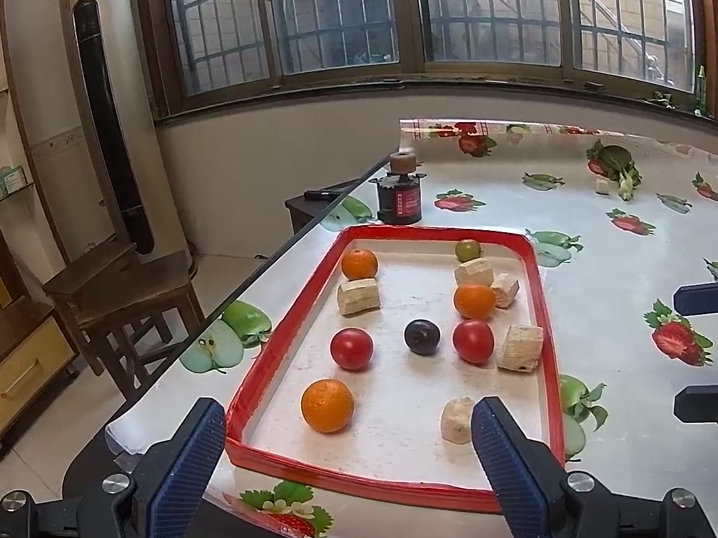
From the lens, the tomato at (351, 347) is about 28.3 cm away.
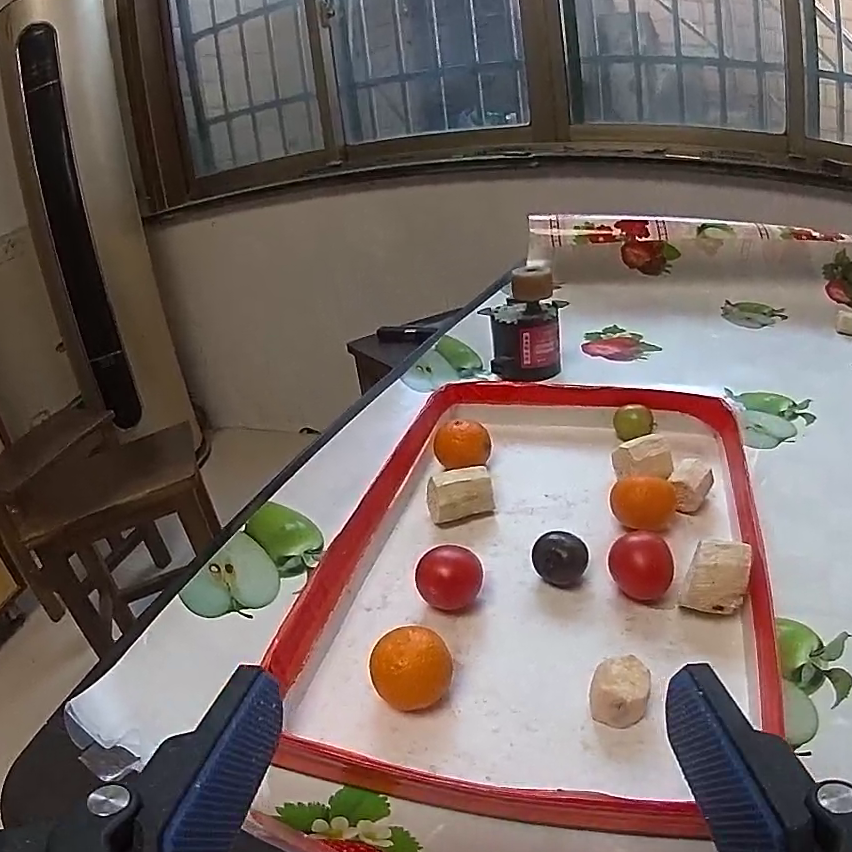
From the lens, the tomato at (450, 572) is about 28.3 cm away.
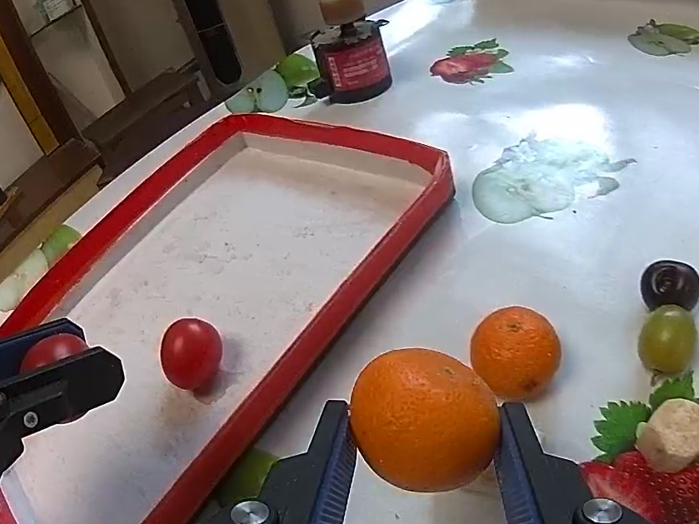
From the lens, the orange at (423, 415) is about 10.7 cm away.
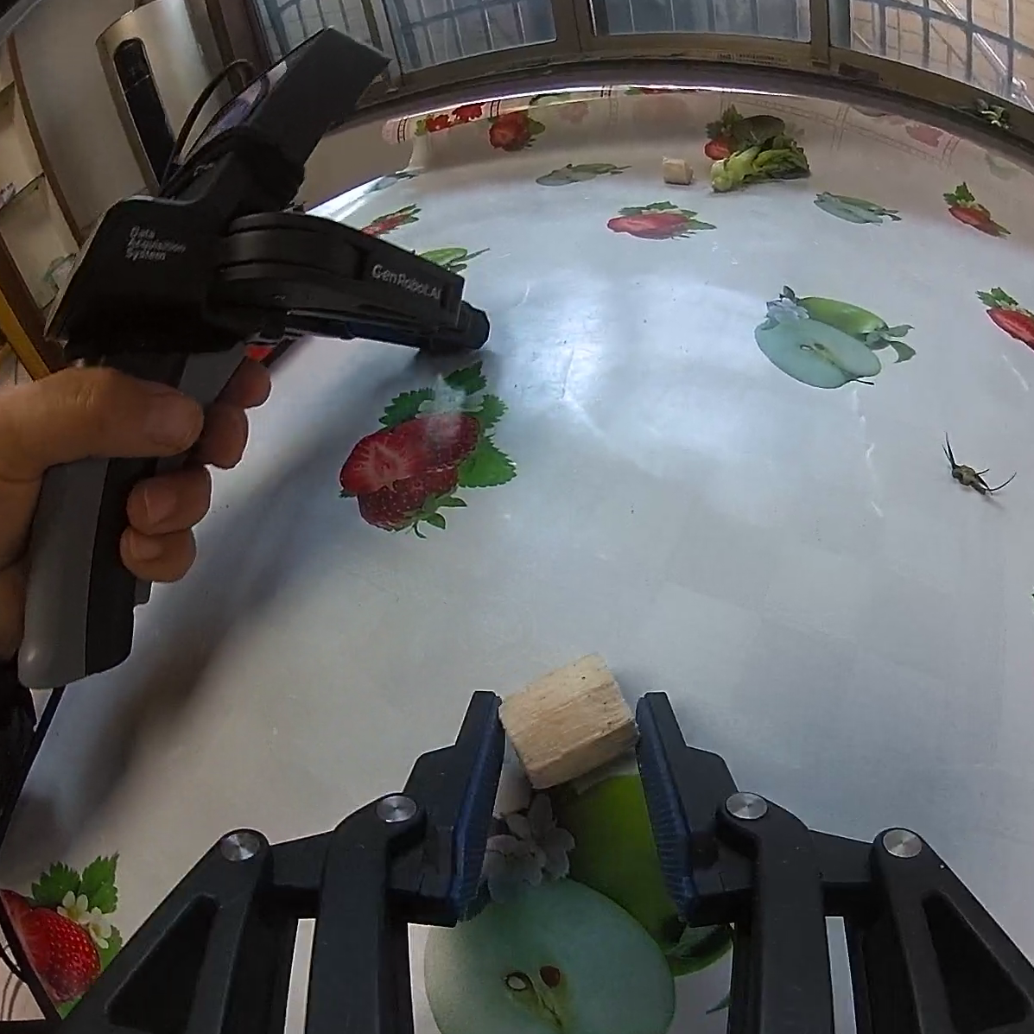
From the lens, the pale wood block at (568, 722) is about 10.9 cm away.
